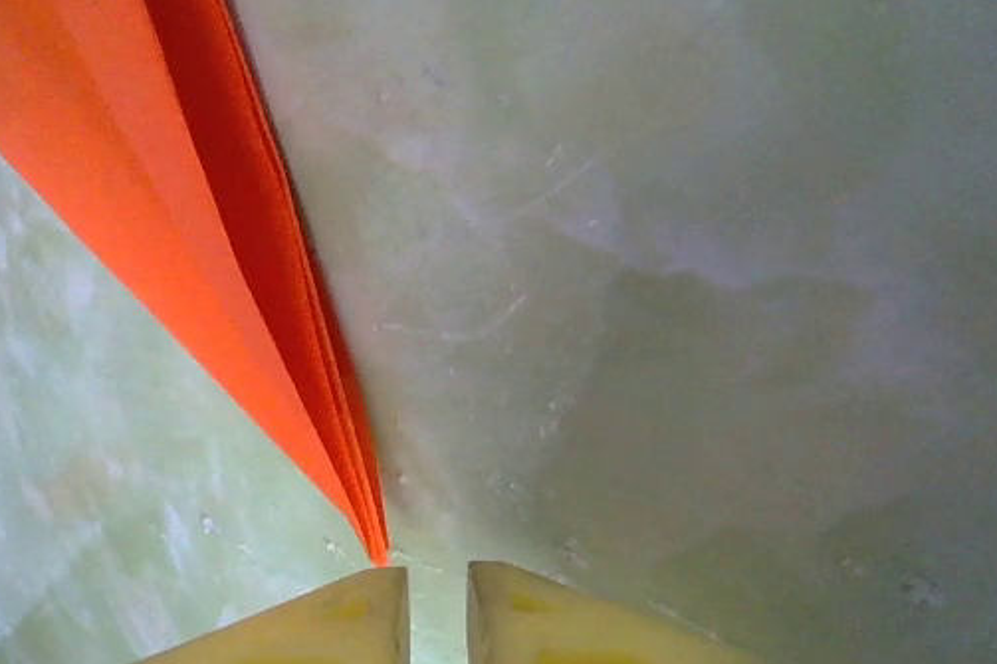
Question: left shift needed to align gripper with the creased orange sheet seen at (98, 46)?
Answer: Yes.

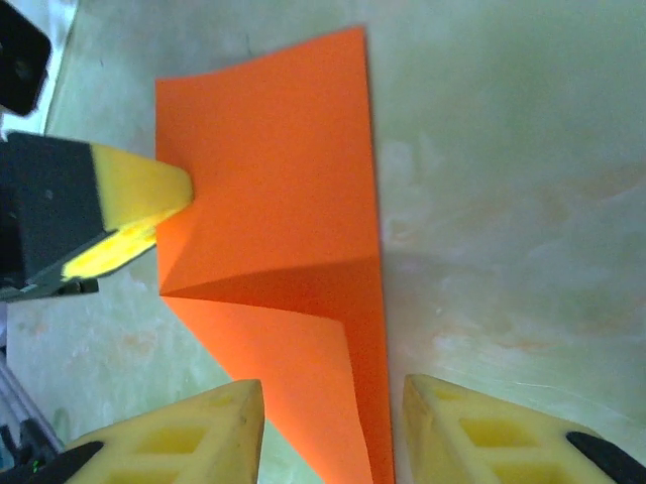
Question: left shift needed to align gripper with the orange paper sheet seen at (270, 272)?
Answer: Yes.

